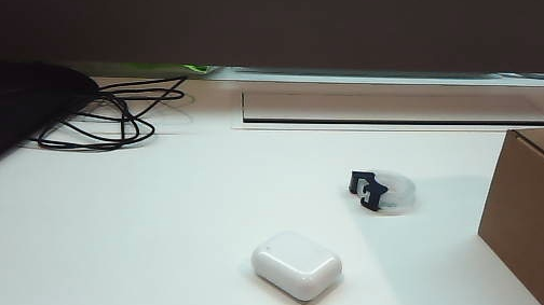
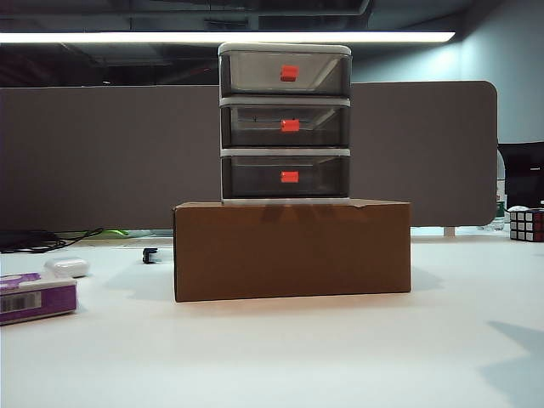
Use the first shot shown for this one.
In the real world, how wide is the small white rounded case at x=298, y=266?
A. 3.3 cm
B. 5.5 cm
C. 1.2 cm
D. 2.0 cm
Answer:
B
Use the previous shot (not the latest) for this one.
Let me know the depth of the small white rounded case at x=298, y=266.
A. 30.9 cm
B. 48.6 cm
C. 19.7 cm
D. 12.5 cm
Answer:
A
